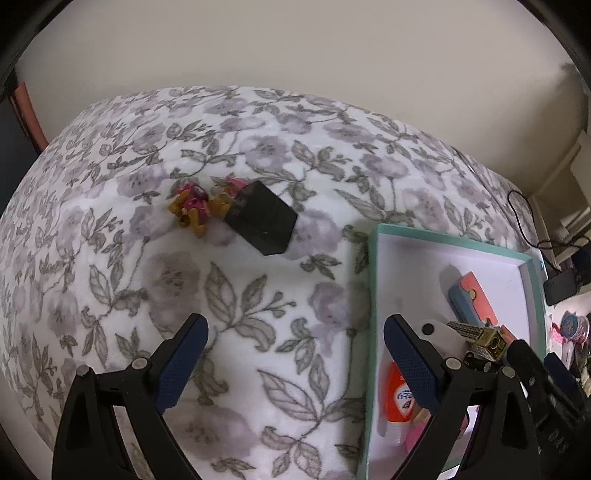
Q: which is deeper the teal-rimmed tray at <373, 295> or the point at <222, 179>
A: the point at <222, 179>
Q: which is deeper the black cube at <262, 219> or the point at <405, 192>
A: the point at <405, 192>
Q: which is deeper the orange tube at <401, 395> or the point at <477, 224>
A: the point at <477, 224>
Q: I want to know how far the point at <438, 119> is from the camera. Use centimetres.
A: around 31.2cm
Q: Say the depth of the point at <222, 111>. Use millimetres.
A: around 299mm
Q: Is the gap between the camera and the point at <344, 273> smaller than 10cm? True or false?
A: false
